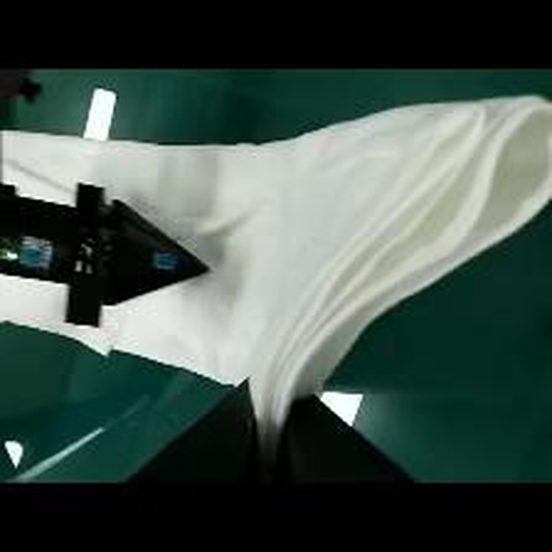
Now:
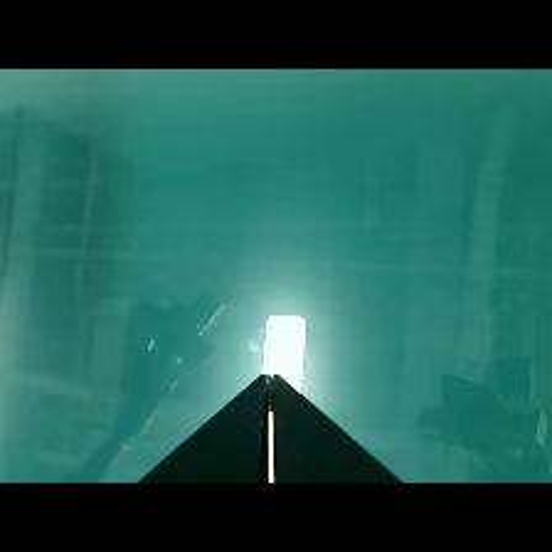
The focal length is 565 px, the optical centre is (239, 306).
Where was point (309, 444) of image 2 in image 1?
on the gripper
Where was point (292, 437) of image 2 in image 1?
on the gripper
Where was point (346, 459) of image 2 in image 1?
on the gripper
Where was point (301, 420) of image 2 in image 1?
on the gripper
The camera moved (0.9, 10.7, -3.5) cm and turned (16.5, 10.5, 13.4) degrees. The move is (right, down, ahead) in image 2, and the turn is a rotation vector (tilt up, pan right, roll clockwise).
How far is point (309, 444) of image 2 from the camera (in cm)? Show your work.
In image 1: it moves with the camera, so can't triangulate
Estimated depth ≈ 12.0 cm
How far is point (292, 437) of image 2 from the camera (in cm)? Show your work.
In image 1: it moves with the camera, so can't triangulate
Estimated depth ≈ 12.7 cm
